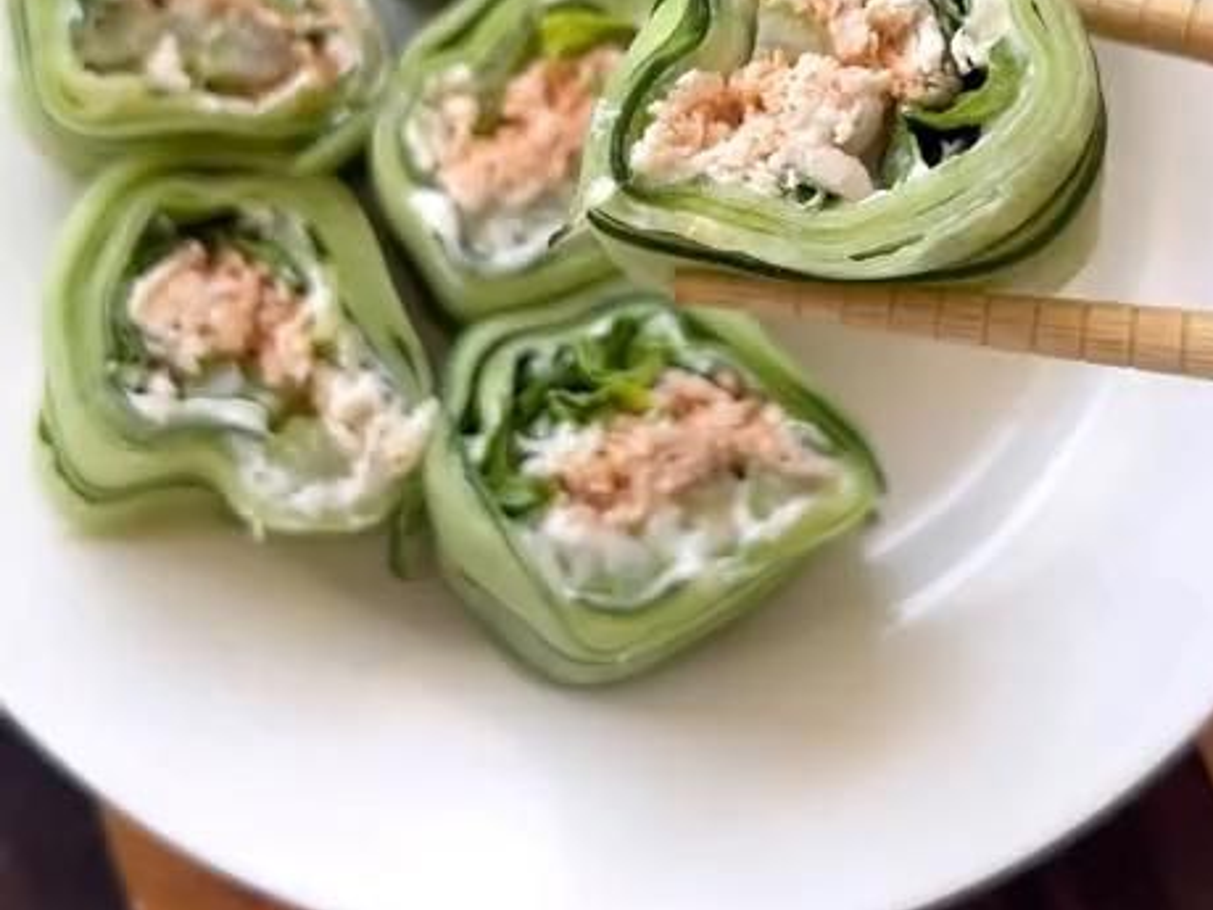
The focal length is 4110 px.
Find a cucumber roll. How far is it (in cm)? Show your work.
Pixel: (850, 75)
Opposite edges: (602, 106), (1087, 54)
Size in pixels = √((1087 - 602)² + (106 - 54)²) = 488 px
Real size ≈ 5.0 cm
Distance = focal length · real size / size in pixels = 4110 · 5.0 / 488 = 42.1 cm
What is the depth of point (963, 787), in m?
0.468
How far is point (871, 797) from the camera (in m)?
0.469
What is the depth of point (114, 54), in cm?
48.4
